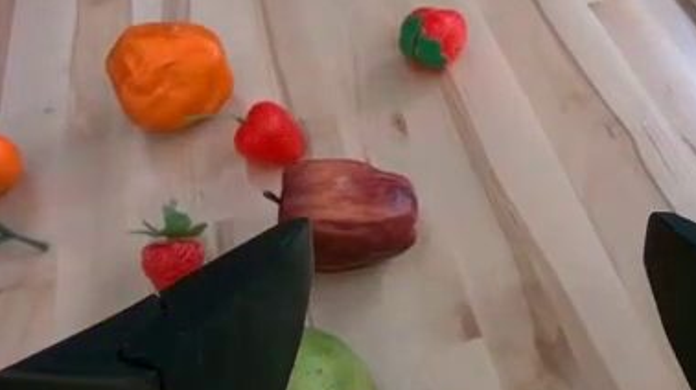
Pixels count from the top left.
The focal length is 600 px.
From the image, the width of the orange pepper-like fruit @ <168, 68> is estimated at 2.6 in.
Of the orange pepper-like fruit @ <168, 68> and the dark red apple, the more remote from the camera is the orange pepper-like fruit.
